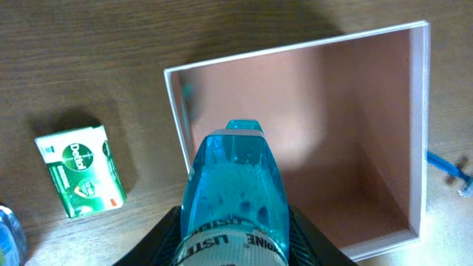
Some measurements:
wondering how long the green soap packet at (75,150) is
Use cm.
8.6 centimeters

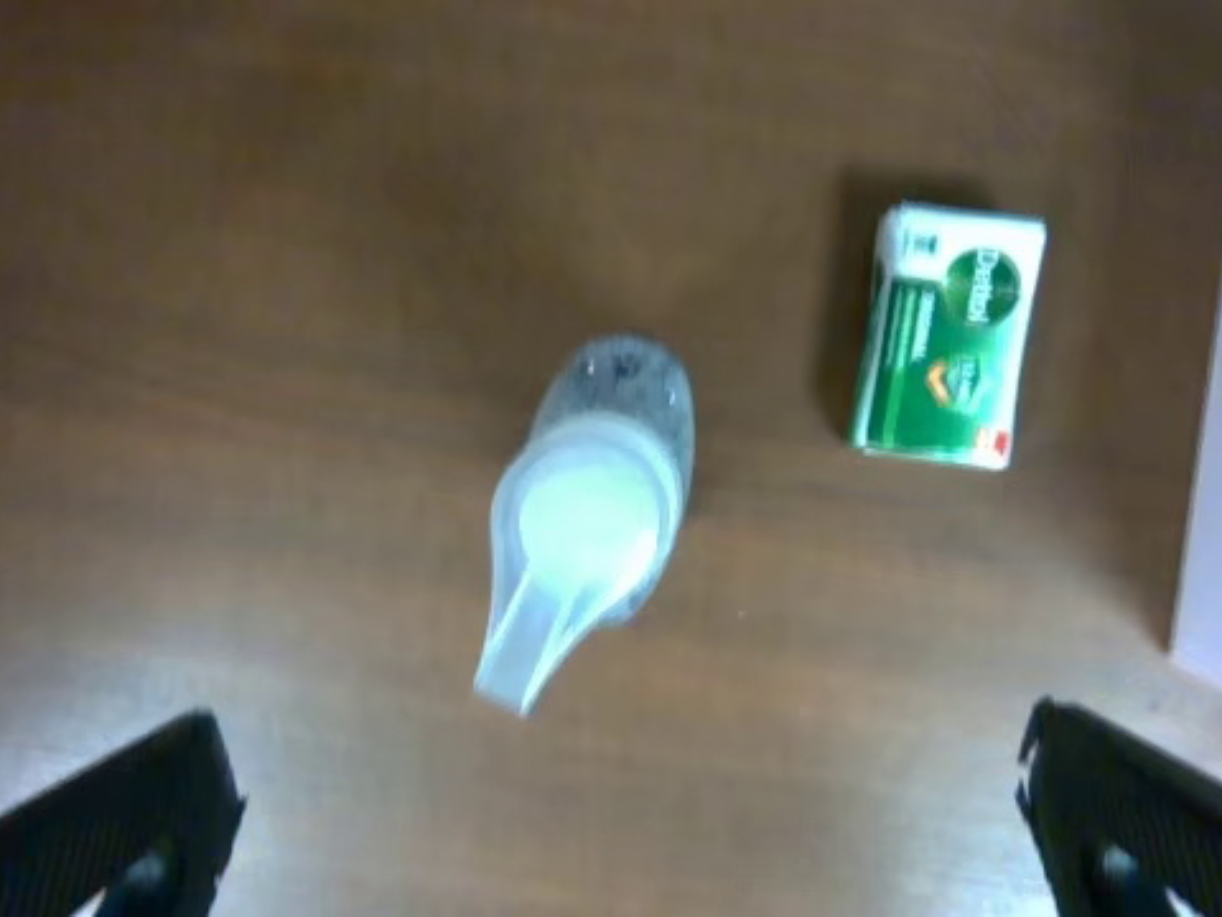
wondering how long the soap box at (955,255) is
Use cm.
8.8 centimeters

